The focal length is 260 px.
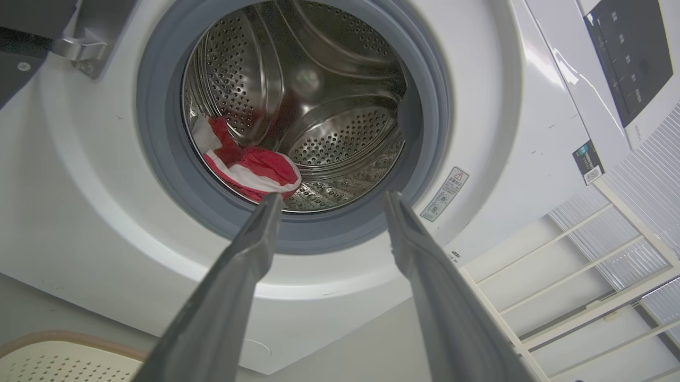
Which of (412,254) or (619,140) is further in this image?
(619,140)

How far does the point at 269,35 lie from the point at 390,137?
372 millimetres

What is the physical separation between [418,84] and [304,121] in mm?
440

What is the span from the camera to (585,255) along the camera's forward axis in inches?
68.40

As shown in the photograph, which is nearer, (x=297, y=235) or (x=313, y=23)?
(x=297, y=235)

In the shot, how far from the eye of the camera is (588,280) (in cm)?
176.5

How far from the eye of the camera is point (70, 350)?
29.7cm

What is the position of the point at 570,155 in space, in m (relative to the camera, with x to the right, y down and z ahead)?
(0.274, -0.034, 0.300)

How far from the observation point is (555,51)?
23.8 cm

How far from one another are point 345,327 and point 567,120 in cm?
44.5

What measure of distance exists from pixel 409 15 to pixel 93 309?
2.006 feet

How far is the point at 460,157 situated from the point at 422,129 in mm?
61

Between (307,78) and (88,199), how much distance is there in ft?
1.532

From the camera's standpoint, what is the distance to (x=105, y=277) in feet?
1.195

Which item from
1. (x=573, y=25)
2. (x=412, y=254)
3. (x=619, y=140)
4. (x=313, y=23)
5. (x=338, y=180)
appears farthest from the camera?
(x=338, y=180)

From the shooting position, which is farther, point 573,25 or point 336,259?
point 336,259

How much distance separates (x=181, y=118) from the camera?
0.348 metres

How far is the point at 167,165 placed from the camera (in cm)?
29.9

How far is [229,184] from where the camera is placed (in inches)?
16.61

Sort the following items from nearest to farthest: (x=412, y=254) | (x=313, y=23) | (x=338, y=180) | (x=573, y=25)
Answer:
(x=412, y=254) → (x=573, y=25) → (x=313, y=23) → (x=338, y=180)

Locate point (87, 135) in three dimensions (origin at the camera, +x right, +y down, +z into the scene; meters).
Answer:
(-0.271, -0.053, 0.272)

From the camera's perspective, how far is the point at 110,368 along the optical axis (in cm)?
32.7

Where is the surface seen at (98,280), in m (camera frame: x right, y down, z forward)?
(-0.349, 0.140, 0.367)
